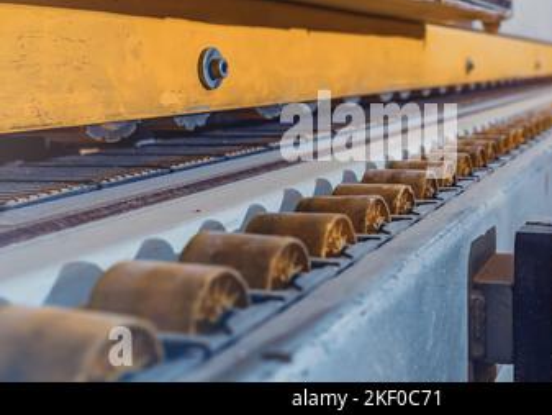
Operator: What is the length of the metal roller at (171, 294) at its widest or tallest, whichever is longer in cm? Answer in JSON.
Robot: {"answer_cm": 5}
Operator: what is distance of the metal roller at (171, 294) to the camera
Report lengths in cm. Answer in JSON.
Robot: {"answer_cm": 43}
